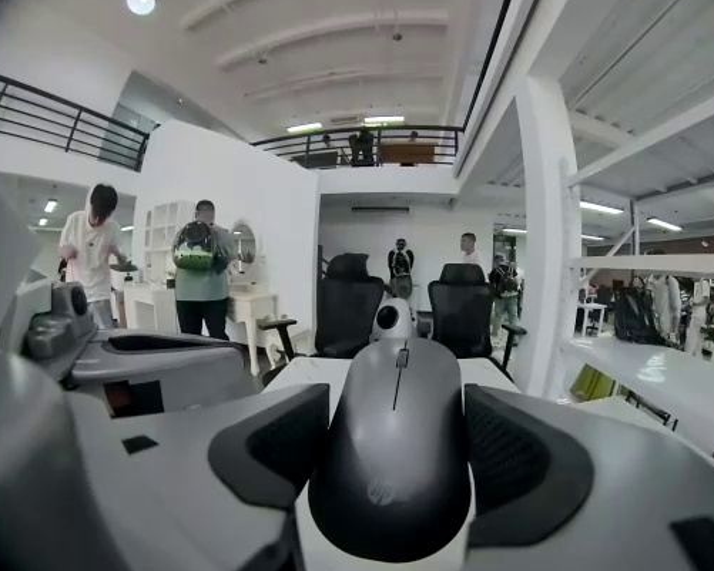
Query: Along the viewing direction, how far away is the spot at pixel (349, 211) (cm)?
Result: 456.1 centimeters, roughly.
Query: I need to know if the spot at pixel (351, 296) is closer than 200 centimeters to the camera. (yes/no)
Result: yes
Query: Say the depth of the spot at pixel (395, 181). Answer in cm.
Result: Estimated at 327.1 centimeters.
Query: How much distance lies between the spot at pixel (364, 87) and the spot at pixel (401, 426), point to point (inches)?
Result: Around 272.7 inches.
